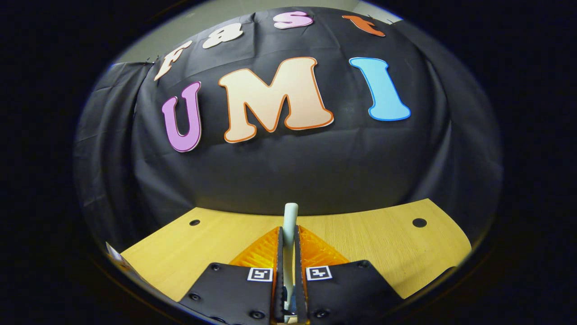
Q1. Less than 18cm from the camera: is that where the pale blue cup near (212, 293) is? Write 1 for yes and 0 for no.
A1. This image doesn't seem to have a pale blue cup in it.

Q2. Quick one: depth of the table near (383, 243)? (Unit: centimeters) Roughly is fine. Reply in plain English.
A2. 27cm from the camera.

